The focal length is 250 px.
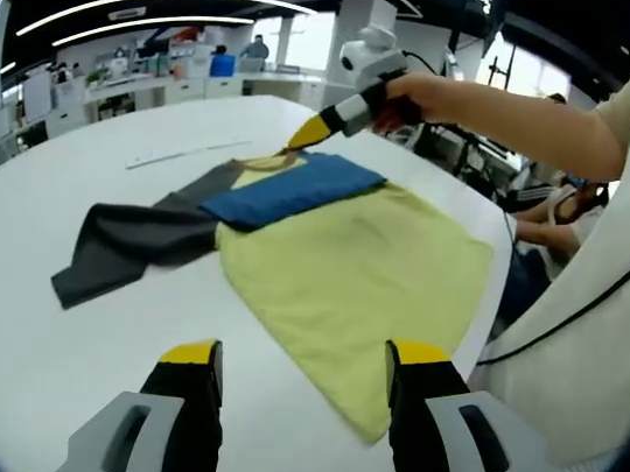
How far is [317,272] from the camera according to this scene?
0.251 metres

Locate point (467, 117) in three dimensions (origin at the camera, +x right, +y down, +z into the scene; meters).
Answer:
(0.189, -0.146, 0.237)

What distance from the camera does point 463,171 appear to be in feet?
5.533

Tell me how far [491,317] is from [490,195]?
1645 millimetres

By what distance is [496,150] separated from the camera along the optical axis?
576 mm

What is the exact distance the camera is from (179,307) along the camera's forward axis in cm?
18.8

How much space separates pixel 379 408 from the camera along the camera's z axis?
0.152 m

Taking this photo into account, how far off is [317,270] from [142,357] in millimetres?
186

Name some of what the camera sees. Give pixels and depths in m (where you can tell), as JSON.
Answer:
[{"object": "soft yellow garment", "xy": [357, 273], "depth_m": 0.260}, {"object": "smooth white round table", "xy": [25, 349]}]

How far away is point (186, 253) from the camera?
9.27 inches

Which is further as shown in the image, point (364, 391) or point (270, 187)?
point (270, 187)

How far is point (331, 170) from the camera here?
0.427 metres

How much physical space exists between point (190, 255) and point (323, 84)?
3.160 m

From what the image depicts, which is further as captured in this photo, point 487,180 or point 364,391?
point 487,180

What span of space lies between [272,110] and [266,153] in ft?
1.425

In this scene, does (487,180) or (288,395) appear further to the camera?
(487,180)

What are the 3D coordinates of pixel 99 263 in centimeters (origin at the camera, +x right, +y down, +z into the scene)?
(-22.0, 2.8, 18.2)

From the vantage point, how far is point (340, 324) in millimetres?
208
